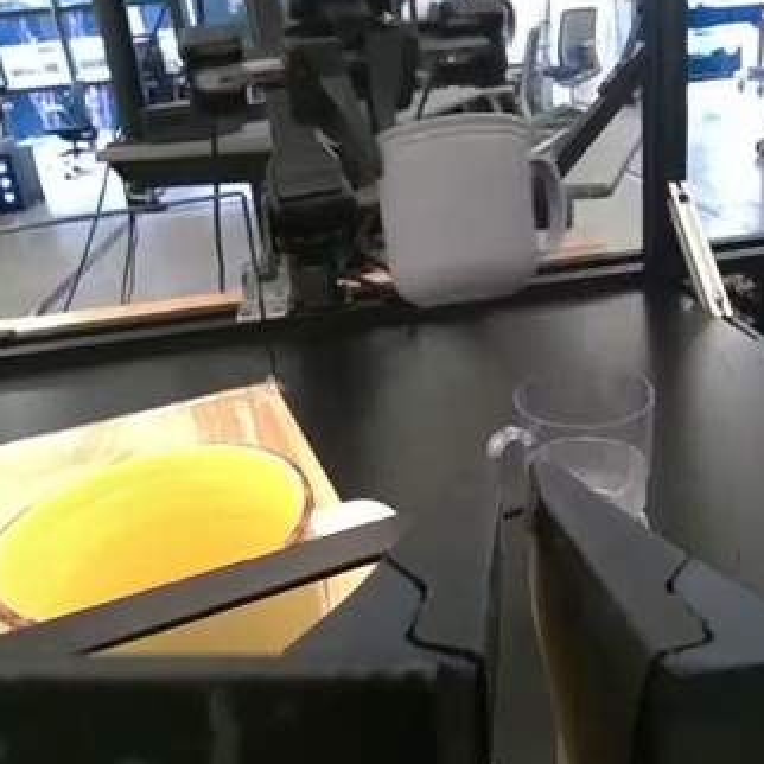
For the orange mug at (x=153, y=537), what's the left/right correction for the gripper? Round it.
left 10 centimeters
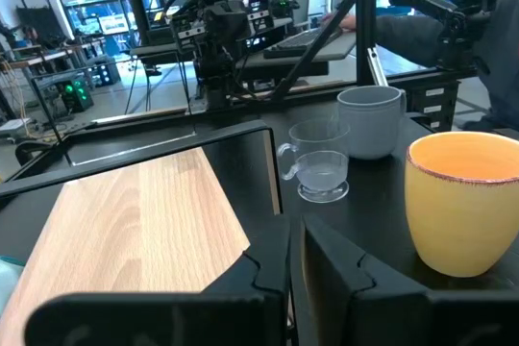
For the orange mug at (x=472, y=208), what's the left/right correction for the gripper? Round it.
right 13 centimeters
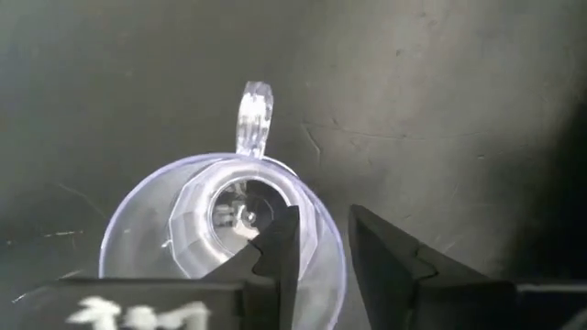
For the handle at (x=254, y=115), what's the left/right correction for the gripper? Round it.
left 3 centimeters
